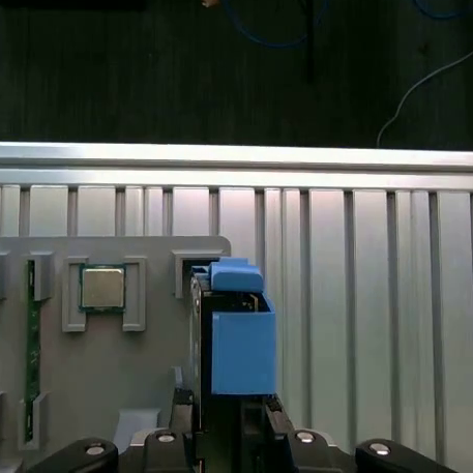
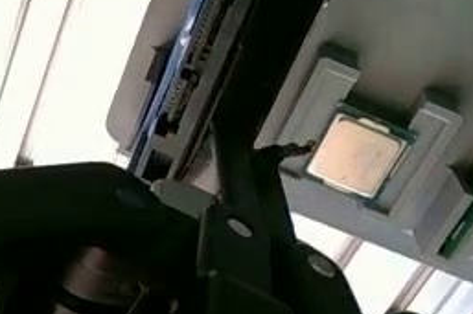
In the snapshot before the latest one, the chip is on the left.
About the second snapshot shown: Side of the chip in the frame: right.
